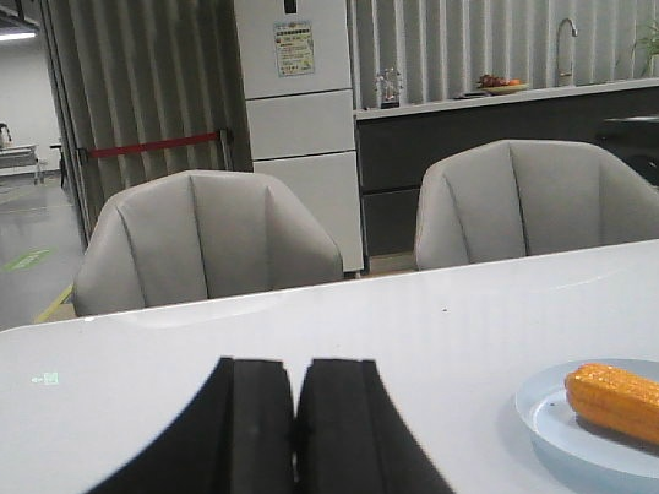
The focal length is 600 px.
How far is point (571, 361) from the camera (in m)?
0.599
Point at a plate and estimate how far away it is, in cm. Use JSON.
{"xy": [545, 411], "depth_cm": 51.3}
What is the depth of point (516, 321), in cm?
70.8
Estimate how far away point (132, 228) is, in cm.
111.4
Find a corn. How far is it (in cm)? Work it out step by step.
Position in the image: (610, 397)
Edges: (620, 432), (638, 375)
Apparent span = √((638 - 620)² + (432 - 375)²) = 60 px
Actual span ≈ 4.7 cm
Distance = focal length × actual span / apparent span = 600 × 4.7 / 60 = 47.0 cm
